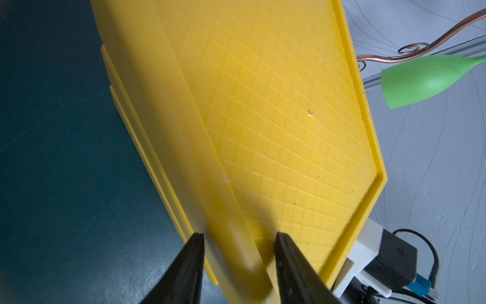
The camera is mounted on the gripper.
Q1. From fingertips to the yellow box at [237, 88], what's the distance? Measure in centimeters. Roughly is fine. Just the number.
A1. 8

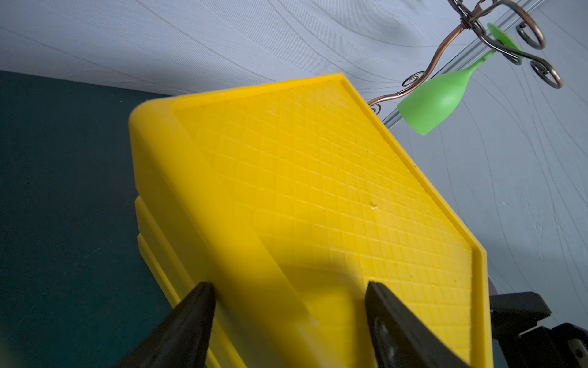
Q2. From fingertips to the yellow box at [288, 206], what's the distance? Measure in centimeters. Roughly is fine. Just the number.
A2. 4

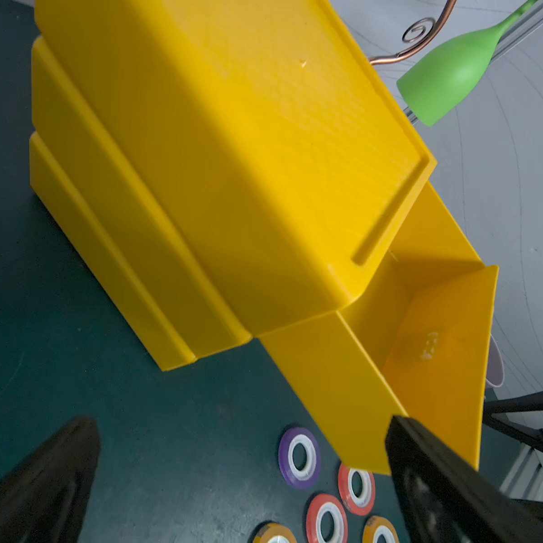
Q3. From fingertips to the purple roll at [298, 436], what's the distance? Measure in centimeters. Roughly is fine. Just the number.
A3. 27

